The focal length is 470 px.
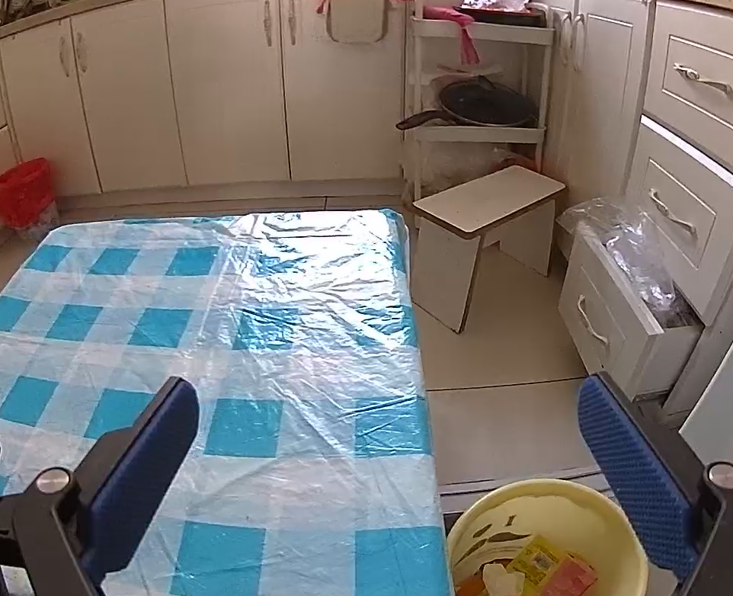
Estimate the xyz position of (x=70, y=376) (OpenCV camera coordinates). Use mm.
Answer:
(-276, 80, 371)

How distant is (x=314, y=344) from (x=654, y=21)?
29.54 inches

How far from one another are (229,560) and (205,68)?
139.1 cm

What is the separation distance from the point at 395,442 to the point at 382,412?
29 mm

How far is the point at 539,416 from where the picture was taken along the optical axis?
0.838 meters

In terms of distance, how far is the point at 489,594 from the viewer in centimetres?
47.5

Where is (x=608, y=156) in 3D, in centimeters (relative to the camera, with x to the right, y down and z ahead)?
(49.3, -28.0, 83.4)

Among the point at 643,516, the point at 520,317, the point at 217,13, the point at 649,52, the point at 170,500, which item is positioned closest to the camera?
the point at 643,516

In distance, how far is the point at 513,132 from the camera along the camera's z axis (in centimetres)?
114.9

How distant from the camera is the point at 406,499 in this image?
283 millimetres

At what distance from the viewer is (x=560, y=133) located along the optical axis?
1.063 meters

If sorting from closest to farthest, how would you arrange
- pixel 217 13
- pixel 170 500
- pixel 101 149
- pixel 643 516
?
pixel 643 516 → pixel 170 500 → pixel 217 13 → pixel 101 149

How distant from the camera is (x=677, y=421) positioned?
0.719 m

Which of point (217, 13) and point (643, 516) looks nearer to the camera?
point (643, 516)

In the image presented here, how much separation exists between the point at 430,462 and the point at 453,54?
1.187 m

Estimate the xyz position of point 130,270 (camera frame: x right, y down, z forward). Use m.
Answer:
(-0.279, -0.026, 0.505)

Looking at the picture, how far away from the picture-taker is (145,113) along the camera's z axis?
52.75 inches

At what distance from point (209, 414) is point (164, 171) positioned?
137.0cm

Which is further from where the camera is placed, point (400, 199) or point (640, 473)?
point (400, 199)

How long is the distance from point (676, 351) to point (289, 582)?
0.659m

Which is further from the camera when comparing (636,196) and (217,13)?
(217,13)

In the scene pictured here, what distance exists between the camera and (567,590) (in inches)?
17.95

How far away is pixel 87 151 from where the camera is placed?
140.4 centimetres
